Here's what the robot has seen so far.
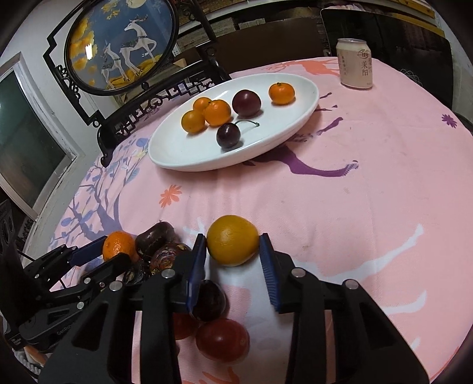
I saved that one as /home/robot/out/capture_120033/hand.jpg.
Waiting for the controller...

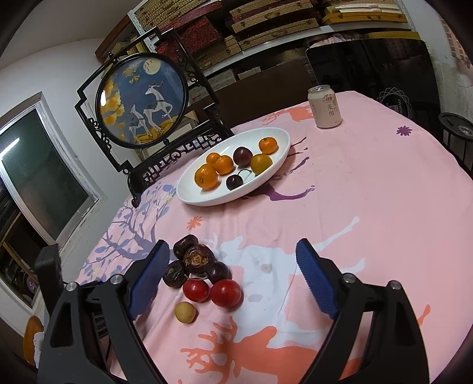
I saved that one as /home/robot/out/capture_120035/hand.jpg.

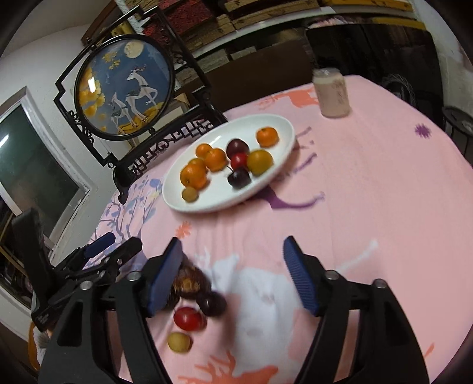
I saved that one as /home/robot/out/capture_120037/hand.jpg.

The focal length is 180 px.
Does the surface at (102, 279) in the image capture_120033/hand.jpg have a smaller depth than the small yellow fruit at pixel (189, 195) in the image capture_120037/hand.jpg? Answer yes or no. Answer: yes
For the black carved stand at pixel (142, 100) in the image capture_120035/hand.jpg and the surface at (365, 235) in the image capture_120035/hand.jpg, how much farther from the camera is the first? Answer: about 29.8 centimeters
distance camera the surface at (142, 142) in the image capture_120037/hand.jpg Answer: about 47.1 centimeters
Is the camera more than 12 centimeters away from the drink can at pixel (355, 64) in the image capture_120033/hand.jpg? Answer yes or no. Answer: yes
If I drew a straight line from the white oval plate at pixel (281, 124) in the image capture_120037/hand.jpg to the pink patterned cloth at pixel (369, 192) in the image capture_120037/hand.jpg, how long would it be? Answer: about 19.9 centimeters
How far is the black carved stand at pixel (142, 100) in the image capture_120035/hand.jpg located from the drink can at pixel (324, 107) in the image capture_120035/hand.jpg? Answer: about 49.6 centimeters
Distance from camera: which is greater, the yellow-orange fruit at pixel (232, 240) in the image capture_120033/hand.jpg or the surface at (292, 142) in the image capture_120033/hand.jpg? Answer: the surface at (292, 142) in the image capture_120033/hand.jpg
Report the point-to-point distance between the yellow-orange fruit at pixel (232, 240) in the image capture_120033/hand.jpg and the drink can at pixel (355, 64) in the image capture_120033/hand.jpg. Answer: about 32.0 centimeters
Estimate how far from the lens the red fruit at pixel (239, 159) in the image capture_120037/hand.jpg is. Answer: about 27.1 centimeters
